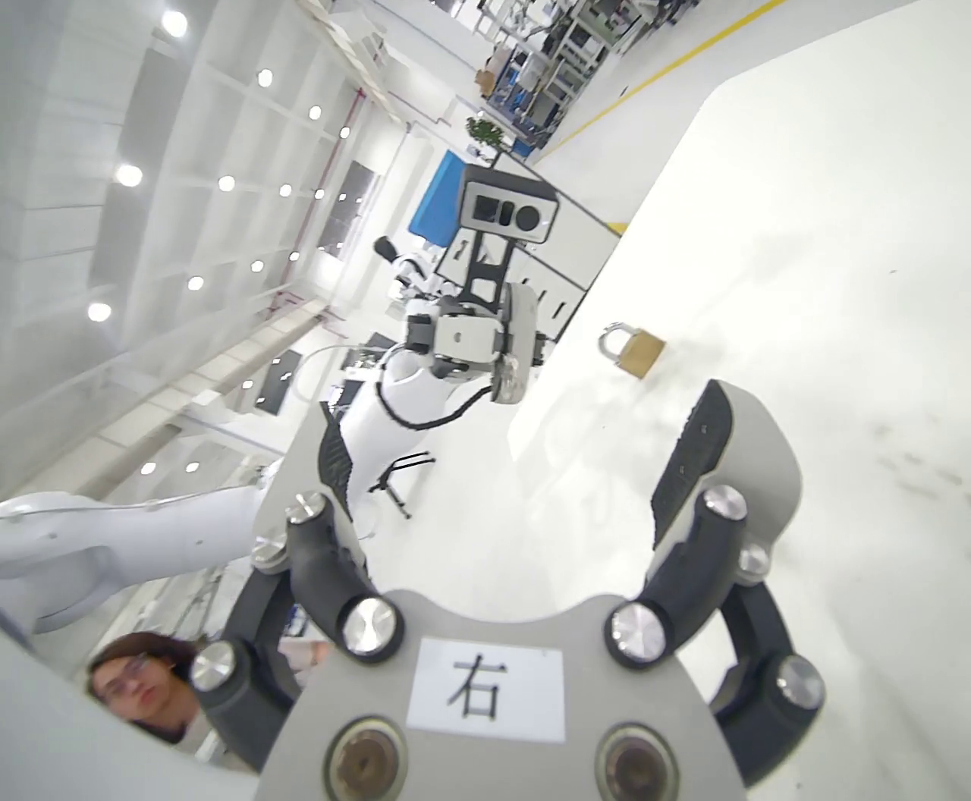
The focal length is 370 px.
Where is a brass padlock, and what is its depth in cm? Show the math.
Position in the image: (642, 349)
Endpoints: (617, 365), (639, 329)
Span in the image = sqrt((639 - 617)**2 + (365 - 329)**2) = 42 px
Real span ~ 4.0 cm
Depth = focal length * real span / span in the image = 370 * 4.0 / 42 = 35.2 cm
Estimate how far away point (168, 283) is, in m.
3.62
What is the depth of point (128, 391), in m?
3.71
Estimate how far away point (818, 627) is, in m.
0.16
